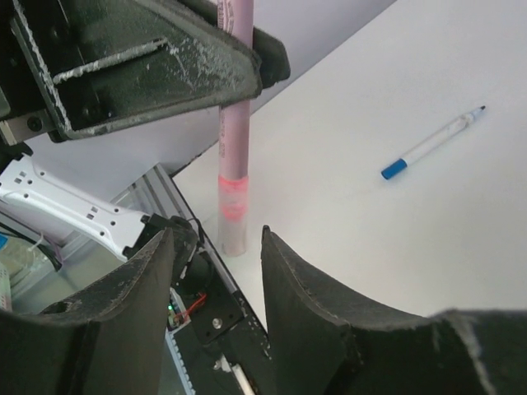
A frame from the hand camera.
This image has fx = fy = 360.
Work out how far the gripper fingertips are from the pink pen. Round it. Spell it out.
Answer: Three centimetres
